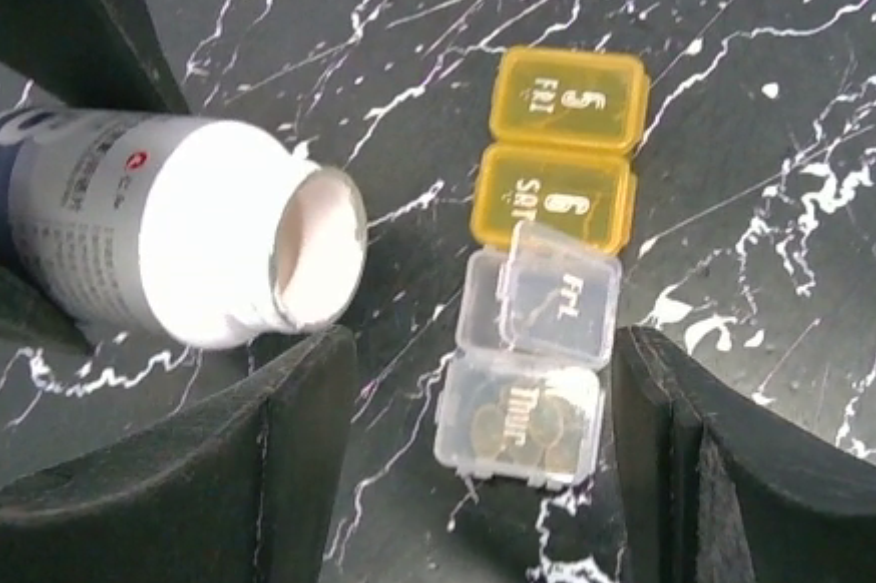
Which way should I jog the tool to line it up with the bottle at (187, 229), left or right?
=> Left.
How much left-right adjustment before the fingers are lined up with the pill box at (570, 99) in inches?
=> Right by 0.9 in.
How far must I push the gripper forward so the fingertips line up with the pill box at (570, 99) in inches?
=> 3.4 in.
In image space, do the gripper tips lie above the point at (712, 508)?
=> Yes.
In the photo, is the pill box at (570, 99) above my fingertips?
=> Yes.
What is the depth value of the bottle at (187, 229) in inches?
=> 6.0 in.
